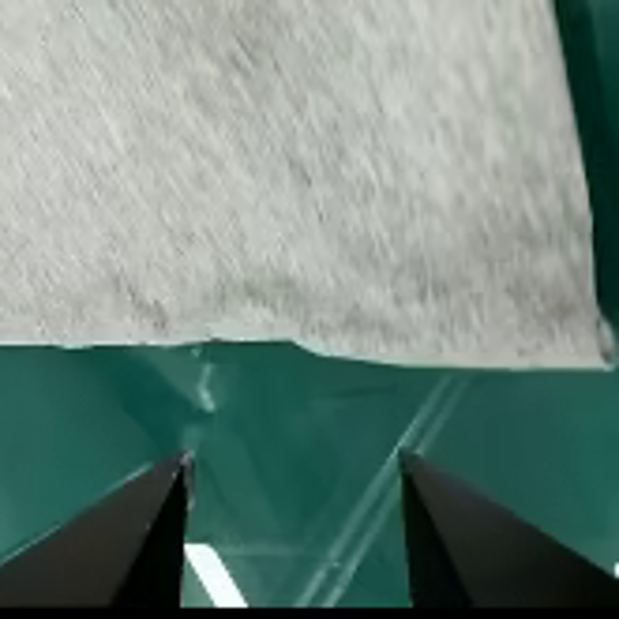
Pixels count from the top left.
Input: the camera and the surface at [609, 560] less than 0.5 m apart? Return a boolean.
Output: true
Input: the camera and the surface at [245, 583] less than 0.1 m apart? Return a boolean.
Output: false
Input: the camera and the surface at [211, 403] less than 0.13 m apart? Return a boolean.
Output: false
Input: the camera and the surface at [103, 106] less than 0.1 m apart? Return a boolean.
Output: false
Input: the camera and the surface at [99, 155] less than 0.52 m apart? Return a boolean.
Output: true
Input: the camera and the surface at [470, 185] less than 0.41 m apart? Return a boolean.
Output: true
